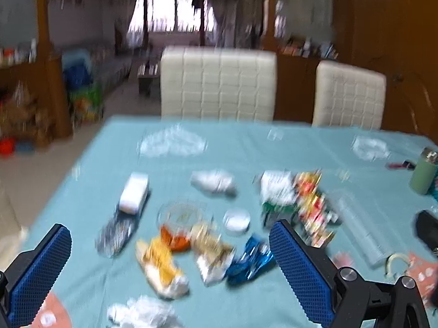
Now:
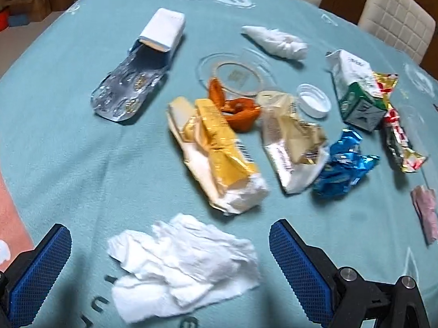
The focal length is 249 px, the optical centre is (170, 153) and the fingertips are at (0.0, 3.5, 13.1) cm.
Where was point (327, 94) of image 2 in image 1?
[251, 212]
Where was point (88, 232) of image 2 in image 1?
[97, 307]
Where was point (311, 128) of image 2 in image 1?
[216, 246]
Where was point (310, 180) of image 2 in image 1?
[222, 275]
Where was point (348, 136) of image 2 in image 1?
[250, 242]
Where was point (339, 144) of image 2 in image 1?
[245, 249]
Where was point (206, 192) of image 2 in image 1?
[156, 287]
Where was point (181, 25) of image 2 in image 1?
[145, 187]
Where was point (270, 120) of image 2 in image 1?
[197, 243]
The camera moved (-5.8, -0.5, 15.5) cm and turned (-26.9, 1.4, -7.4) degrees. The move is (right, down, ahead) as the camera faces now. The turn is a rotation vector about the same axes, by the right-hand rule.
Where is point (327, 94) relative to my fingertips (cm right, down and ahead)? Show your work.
In image 1: (251, 212)
Lens distortion: too large to triangulate
Depth by eye ~ 24.3 cm
Right of the camera ~ 18.4 cm
Down from the camera ~ -6.9 cm
Offset = (right, down, depth) - fingertips = (18.4, -6.9, 24.3) - (0.0, 3.5, 13.1) = (18.4, -10.4, 11.2) cm
Would closing now pinch that exact spot? no
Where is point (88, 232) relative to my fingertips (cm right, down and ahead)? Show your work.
In image 1: (97, 307)
Lens distortion: too large to triangulate
Depth by eye ~ 13.7 cm
Right of the camera ~ -4.9 cm
Down from the camera ~ 4.7 cm
Offset = (right, down, depth) - fingertips = (-4.9, 4.7, 13.7) - (0.0, 3.5, 13.1) = (-4.9, 1.2, 0.6) cm
Would closing now pinch that exact spot? maybe
